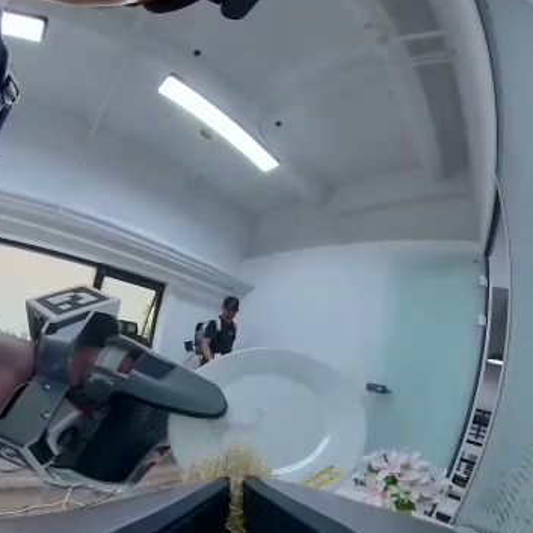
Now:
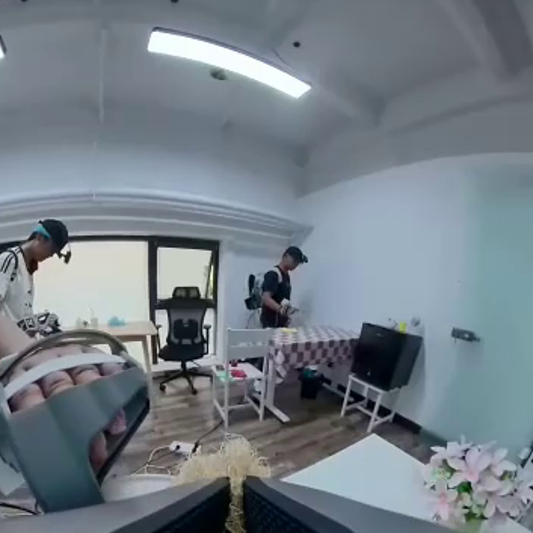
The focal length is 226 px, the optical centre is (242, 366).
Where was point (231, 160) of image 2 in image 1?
[193, 212]
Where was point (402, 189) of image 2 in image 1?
[334, 264]
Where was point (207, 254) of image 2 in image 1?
[151, 294]
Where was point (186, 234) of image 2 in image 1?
[135, 270]
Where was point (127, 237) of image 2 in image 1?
[77, 259]
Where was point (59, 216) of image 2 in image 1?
[15, 218]
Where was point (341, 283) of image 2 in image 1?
[273, 339]
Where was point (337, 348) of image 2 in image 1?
hidden
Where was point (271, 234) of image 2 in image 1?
[214, 287]
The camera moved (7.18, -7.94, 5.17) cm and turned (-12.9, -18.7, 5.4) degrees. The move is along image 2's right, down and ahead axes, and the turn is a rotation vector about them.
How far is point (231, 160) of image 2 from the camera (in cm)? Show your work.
Match in image 1: (193, 212)
Lens distortion: too large to triangulate
Estimated depth ≈ 230.6 cm
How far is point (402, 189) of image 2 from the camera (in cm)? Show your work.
Match in image 1: (334, 264)
Lens distortion: too large to triangulate
Estimated depth ≈ 156.3 cm
